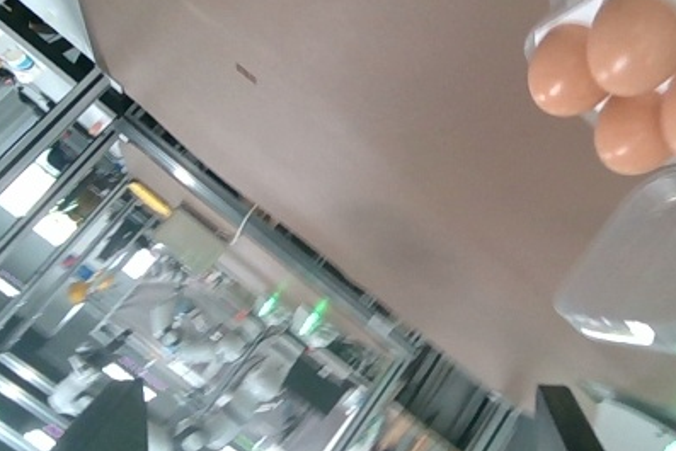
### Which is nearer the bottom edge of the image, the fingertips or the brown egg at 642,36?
The fingertips.

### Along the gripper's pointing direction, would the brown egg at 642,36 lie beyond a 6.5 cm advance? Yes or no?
Yes.

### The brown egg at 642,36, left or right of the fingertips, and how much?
11.0 cm right.

